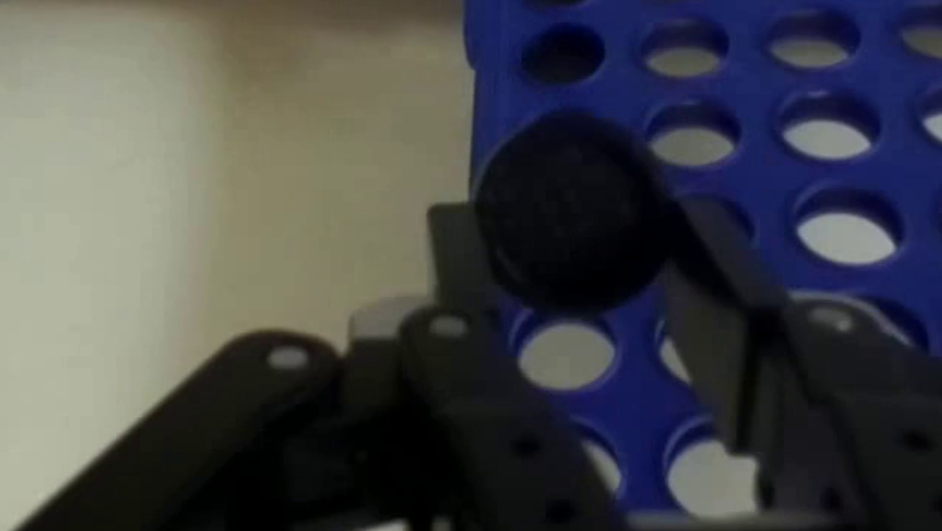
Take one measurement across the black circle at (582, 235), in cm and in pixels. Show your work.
True span ≈ 3.1 cm
Edges: (520, 133), (624, 302)
Span in pixels = √((624 - 520)² + (302 - 133)²) = 198 px
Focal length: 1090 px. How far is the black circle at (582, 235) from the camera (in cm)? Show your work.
Depth = focal length × true span / span in pixels = 1090 × 3.1 / 198 = 17.1 cm
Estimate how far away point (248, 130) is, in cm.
43.0
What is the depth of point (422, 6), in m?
0.471
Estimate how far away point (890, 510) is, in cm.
8.9
